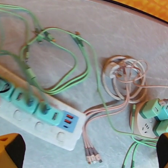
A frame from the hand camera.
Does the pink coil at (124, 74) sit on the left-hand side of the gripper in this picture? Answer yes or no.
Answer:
No.
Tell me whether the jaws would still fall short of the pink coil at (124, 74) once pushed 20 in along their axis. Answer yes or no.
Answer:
No.
